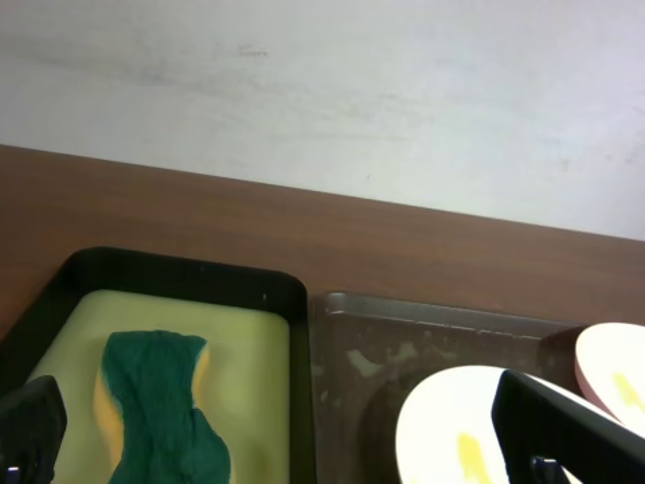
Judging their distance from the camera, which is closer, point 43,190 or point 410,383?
point 410,383

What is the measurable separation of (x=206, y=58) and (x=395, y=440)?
1.574 ft

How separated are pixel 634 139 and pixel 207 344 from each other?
641 mm

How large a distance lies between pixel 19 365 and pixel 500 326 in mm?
401

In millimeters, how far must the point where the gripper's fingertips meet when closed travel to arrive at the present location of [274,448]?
195

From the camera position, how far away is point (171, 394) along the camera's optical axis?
253 millimetres

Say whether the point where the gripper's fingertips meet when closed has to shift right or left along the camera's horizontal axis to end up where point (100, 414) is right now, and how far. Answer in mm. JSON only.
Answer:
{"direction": "left", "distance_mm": 124}

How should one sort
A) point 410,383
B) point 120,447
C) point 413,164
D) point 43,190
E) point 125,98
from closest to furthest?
point 120,447
point 410,383
point 43,190
point 125,98
point 413,164

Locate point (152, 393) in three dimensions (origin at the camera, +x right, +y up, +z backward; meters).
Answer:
(-0.102, -0.090, -0.252)

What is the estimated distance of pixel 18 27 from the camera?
49.6cm

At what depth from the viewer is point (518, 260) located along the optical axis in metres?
0.570

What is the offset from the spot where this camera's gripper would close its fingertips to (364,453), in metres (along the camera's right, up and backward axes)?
(0.036, -0.101, -0.186)

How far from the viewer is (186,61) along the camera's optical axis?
53.5 centimetres

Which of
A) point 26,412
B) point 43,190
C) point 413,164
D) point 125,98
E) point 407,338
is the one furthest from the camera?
point 413,164

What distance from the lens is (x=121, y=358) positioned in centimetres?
26.5

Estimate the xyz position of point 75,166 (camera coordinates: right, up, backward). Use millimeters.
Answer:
(-327, 101, -548)

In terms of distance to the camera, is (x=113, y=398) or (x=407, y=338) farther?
(x=407, y=338)

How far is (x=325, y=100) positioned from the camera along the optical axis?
0.575m

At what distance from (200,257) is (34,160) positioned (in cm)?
30.4

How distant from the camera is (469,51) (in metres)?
0.562

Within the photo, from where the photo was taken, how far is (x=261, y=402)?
11.51 inches

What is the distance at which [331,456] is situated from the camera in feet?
0.894

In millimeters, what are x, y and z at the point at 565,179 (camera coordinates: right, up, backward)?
(346, 90, -658)

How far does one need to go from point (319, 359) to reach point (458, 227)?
1.159 feet

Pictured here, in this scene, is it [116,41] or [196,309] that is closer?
[196,309]

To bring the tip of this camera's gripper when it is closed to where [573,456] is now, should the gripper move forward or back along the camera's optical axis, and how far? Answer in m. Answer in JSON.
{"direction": "back", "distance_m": 0.019}

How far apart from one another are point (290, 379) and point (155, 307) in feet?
0.419
